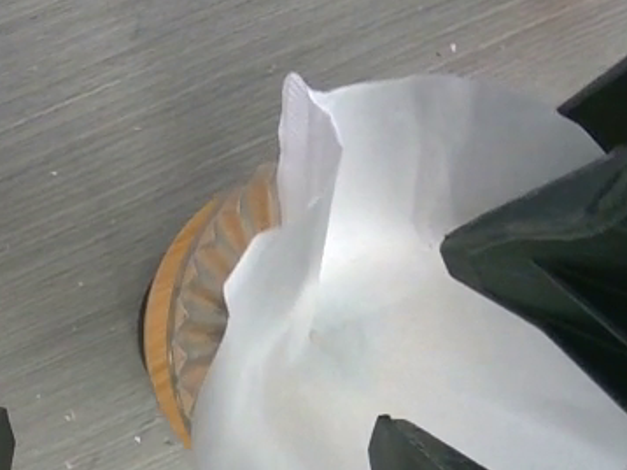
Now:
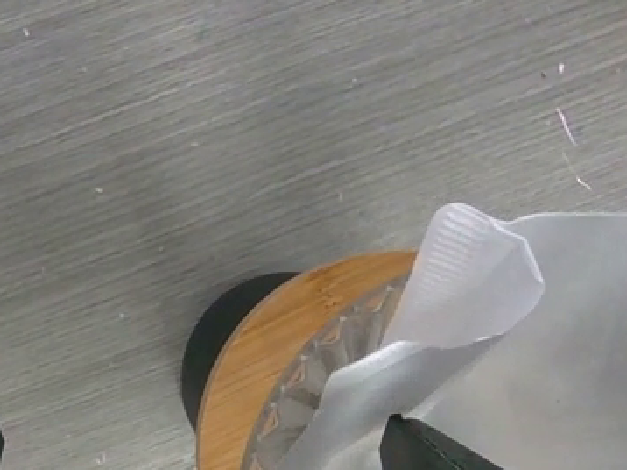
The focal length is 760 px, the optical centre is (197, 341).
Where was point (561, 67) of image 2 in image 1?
[453, 46]
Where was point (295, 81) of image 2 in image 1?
[221, 69]
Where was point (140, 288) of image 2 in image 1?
[96, 258]
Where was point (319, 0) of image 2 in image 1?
out of view
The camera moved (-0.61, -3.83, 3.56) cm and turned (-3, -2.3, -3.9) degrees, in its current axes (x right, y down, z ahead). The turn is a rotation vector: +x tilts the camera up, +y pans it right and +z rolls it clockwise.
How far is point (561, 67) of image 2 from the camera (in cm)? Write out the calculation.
Same point in image 1: (453, 46)
Lens distortion: small
Corrected for the turn = (453, 46) rotated by (3, 2.3, 3.9) degrees = (515, 14)
Shift in y = 14 − 67 = -53 px
Pixels from centre = 14 − 341 = -327 px
Depth = (focal length × move down − pixels from centre × move ahead) ÷ shift = (760 × (-3.83) − (-327) × 3.56) ÷ (-53) = (-2910.8 − (-1164.12)) ÷ (-53) = -1746.68 ÷ (-53) = 33.0 cm
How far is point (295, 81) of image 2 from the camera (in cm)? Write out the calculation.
Same point in image 1: (221, 69)
Lens distortion: small
Corrected for the turn = (221, 69) rotated by (3, 2.3, 3.9) degrees = (273, 26)
Shift in y = 26 − 81 = -55 px
Pixels from centre = 26 − 341 = -315 px
Depth = (focal length × move down − pixels from centre × move ahead) ÷ shift = (760 × (-3.83) − (-315) × 3.56) ÷ (-55) = (-2910.8 − (-1121.4)) ÷ (-55) = -1789.4 ÷ (-55) = 32.5 cm
